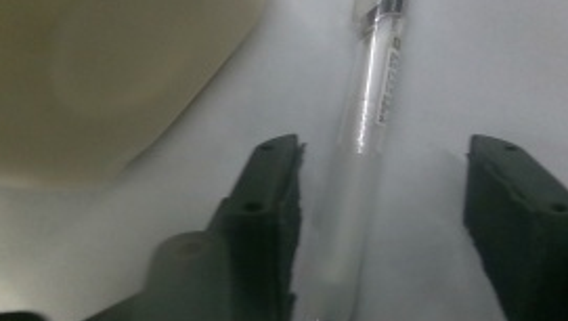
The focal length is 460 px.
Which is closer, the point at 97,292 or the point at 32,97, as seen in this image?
the point at 32,97

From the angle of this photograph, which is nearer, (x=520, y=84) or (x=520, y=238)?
(x=520, y=238)

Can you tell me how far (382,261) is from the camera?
11.2 cm

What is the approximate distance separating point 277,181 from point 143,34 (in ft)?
0.12

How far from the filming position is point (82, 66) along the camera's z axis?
80 millimetres

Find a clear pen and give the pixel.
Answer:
(372, 112)

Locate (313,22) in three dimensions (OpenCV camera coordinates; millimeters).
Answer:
(8, -38, 125)

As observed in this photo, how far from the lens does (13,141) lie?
82mm

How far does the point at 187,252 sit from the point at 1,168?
0.04 metres

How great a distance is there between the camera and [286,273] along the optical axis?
0.08 m

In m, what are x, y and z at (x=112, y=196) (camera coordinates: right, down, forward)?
(-0.045, 0.009, 0.127)

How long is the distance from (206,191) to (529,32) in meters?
0.10

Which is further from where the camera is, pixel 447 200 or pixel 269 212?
pixel 447 200

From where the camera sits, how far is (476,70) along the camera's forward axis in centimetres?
11.4

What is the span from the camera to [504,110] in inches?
4.38

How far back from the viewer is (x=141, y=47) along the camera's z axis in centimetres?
8.8

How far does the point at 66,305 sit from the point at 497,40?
13.2 centimetres

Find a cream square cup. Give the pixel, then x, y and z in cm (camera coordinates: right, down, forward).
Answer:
(57, 26), at (-3.3, -2.0, 7.0)

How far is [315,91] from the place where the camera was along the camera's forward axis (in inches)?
4.78
